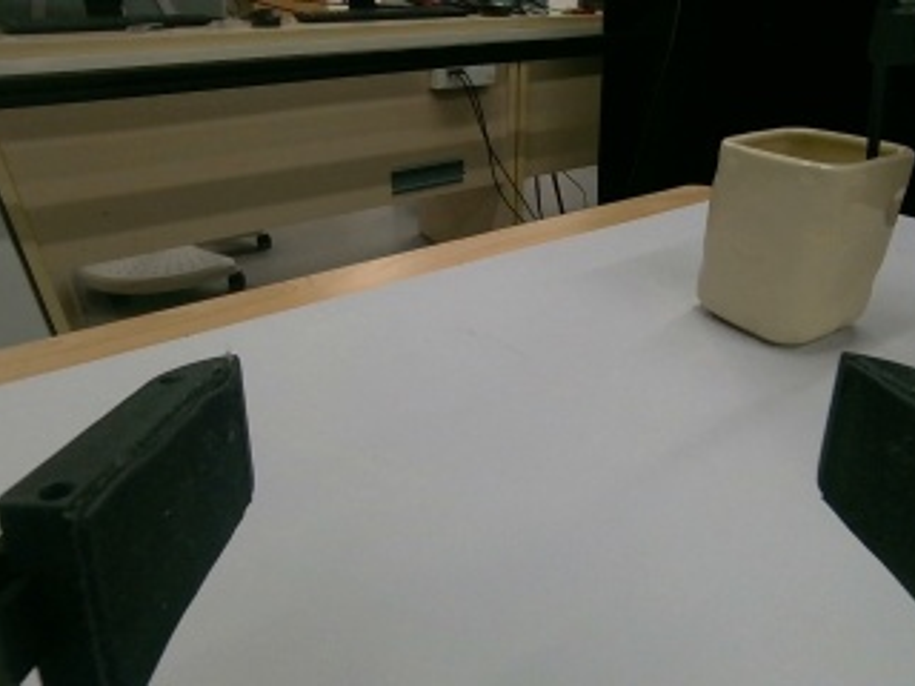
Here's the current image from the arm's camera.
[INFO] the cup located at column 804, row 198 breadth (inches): 3.9
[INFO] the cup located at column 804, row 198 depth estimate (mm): 315
